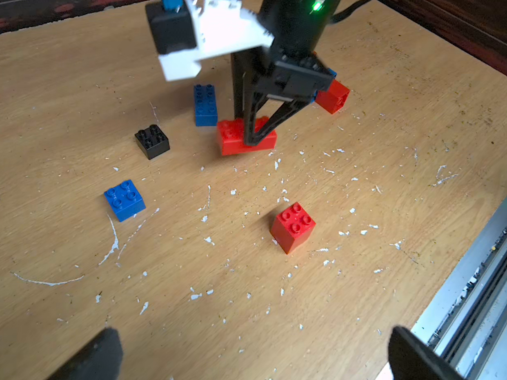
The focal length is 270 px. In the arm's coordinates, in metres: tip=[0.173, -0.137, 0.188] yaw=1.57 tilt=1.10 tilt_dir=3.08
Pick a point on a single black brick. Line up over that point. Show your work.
Single black brick: at (152, 141)
Spot straight below the gripper: (223, 375)
Offset right in the image: about -0.102 m
Offset up in the image: about 0.234 m
Image right, in the arm's axes = (cos(yaw), sin(yaw)) = (cos(1.57), sin(1.57)) = (0.001, 1.000)
Image up, in the arm's axes = (-sin(yaw), cos(yaw)) = (-1.000, 0.001)
Move = offset right * image right + offset up * image up = -0.102 * (0.001, 1.000) + 0.234 * (-1.000, 0.001) = (-0.234, -0.102) m
Target = tip + move = (0.173, -0.137) + (-0.234, -0.102) = (-0.061, -0.239) m
Length of the move = sqrt((-0.234)^2 + (-0.102)^2) = 0.255 m
Lined up already (within 0.02 m)? 0.255 >= 0.02, so no
